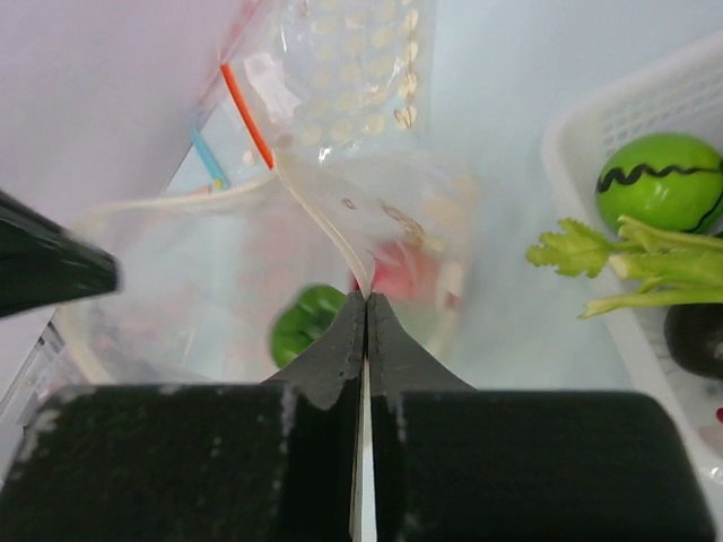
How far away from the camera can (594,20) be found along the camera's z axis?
0.46 metres

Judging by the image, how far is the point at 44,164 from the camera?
1.901ft

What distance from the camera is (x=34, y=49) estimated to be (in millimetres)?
522

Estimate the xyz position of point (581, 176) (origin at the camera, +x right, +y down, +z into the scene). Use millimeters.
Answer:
(170, -77, 348)

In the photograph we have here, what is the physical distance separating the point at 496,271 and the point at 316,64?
1.353ft

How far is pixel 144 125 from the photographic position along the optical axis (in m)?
0.66

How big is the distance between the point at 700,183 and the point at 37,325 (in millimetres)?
833

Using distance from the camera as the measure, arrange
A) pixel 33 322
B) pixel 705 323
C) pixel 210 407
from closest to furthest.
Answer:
pixel 210 407 → pixel 705 323 → pixel 33 322

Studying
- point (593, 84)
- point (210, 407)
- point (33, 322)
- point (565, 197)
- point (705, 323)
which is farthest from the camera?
point (33, 322)

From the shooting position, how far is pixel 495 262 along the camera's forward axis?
431 mm

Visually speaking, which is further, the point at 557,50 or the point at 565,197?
the point at 557,50

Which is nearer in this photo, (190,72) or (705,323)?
(705,323)

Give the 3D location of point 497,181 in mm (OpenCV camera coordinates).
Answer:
(136, -96, 457)

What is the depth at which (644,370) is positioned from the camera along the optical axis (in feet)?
0.89

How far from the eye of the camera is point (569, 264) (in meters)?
0.29

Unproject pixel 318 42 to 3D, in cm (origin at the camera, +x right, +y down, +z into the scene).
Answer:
(-7.2, -34.3, 64.8)

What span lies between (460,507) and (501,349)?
0.39m

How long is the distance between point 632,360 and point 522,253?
0.17 metres

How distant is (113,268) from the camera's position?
0.20 metres

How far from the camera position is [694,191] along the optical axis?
0.30m

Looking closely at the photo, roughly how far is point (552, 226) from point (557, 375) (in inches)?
5.46

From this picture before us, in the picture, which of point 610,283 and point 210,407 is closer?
point 210,407

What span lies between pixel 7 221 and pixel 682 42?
0.54 meters
